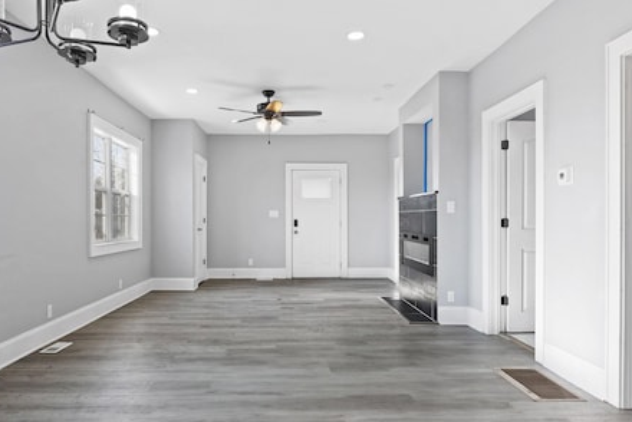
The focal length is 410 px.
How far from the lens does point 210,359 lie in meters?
3.23

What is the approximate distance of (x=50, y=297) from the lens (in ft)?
11.7

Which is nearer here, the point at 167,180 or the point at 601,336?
the point at 601,336

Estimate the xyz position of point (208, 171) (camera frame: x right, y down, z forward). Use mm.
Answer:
(-2018, -734, 7608)

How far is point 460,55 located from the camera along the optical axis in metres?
4.08

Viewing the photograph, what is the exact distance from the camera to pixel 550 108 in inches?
127

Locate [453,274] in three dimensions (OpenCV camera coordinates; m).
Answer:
(1.45, 0.69, 4.58)

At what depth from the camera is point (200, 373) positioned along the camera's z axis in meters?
2.92

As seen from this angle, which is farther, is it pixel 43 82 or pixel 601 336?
pixel 43 82

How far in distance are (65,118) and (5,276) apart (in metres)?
1.63

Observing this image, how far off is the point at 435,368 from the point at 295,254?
15.9 ft

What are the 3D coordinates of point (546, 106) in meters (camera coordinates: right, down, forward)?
(1.70, -0.78, 3.25)

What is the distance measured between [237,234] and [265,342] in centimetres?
416

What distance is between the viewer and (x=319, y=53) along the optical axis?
12.9 ft

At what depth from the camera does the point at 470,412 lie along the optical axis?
245cm

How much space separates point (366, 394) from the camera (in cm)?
265

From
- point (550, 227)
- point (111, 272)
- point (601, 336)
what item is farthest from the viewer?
point (111, 272)

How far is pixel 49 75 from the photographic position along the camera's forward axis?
3.53 metres

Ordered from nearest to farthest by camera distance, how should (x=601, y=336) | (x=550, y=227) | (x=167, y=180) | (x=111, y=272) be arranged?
(x=601, y=336), (x=550, y=227), (x=111, y=272), (x=167, y=180)

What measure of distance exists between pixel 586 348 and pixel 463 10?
8.22ft

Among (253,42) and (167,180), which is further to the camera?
(167,180)

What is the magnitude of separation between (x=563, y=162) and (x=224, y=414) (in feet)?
9.21

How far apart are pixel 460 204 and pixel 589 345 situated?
6.51 feet
